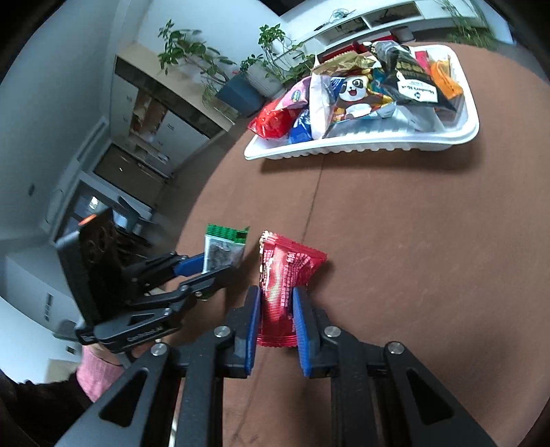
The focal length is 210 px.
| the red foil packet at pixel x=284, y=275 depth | 132 millimetres |
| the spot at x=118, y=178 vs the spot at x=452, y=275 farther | the spot at x=118, y=178 |
